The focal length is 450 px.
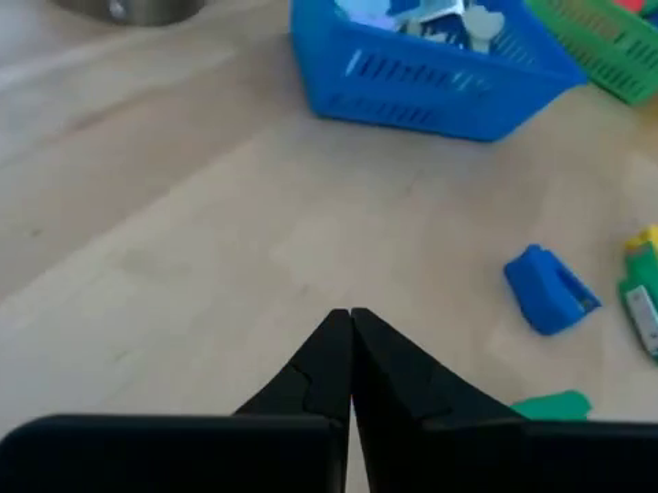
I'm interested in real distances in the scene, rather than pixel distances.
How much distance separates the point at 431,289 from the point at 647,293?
0.119 meters

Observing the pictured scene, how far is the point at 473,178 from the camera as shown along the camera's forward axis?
0.250 m

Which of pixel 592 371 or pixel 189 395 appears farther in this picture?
pixel 592 371

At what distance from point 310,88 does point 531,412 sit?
175mm

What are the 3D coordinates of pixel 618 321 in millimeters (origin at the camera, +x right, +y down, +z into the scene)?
(139, 36, 220)

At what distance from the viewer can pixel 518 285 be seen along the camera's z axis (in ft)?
0.671

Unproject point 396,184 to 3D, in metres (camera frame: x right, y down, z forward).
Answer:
(0.033, -0.031, 0.225)

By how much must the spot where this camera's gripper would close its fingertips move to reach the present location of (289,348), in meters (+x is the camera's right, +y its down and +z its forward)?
(-0.018, 0.014, 0.040)

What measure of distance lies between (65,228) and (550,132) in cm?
30.9

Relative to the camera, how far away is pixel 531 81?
0.231m

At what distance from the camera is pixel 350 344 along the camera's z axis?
0.083 m

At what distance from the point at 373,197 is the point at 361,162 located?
0.93 inches

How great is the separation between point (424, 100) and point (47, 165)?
0.177 m

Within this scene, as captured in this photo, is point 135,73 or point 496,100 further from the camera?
point 496,100

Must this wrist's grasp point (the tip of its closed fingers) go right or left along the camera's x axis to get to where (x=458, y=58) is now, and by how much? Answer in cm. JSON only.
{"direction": "right", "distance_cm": 5.5}

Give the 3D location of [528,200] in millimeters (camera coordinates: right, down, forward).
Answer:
(112, -26, 257)

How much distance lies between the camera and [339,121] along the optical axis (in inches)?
9.45

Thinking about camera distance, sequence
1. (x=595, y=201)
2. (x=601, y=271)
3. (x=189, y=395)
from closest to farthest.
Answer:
(x=189, y=395) < (x=601, y=271) < (x=595, y=201)

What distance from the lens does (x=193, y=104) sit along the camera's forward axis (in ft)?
0.681

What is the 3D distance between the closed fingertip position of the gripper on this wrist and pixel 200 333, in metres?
0.057

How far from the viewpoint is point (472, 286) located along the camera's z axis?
0.652 ft

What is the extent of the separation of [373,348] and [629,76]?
42.2 centimetres

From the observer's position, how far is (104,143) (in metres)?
0.175

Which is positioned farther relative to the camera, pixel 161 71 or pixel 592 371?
pixel 161 71

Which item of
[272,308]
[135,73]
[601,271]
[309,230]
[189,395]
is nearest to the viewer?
[189,395]

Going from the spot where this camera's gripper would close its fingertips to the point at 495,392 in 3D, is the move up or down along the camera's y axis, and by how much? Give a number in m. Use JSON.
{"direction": "down", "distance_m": 0.035}

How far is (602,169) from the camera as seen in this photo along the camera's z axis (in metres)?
0.313
